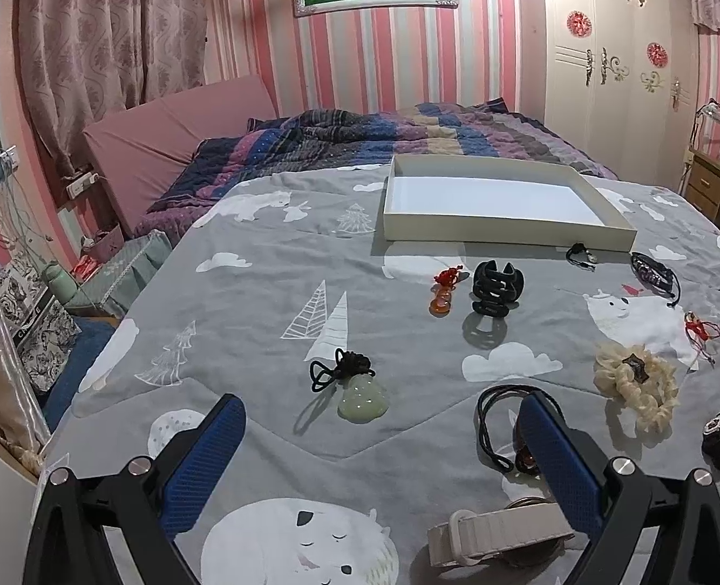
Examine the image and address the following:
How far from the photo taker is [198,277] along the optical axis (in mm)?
365

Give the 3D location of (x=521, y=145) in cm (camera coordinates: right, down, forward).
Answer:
(78.8, -73.6, 140.1)

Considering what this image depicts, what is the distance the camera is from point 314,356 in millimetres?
260

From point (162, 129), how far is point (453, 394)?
6.187 ft

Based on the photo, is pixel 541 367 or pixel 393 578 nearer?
pixel 393 578

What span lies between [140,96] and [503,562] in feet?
6.831

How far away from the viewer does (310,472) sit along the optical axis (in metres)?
0.185

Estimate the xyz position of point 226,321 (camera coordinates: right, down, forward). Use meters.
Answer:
(-0.127, 0.027, 0.300)

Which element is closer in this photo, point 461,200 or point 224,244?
point 224,244

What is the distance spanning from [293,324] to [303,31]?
3.016 m

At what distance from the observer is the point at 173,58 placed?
1.403 meters

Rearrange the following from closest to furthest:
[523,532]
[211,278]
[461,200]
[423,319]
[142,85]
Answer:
[523,532] → [423,319] → [211,278] → [461,200] → [142,85]

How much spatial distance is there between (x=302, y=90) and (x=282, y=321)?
2.967 meters

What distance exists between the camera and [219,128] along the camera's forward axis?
6.195ft

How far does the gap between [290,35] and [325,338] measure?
120.67 inches

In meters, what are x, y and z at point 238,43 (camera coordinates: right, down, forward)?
(-1.065, -2.121, 2.124)

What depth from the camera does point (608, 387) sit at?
196mm

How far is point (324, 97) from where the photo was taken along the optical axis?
2.610 m

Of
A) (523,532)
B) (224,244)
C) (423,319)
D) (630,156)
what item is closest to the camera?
(523,532)

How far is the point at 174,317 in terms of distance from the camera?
0.314 meters

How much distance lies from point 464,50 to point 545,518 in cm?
307.0

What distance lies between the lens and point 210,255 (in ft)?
1.315

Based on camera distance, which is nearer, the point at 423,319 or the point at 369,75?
the point at 423,319
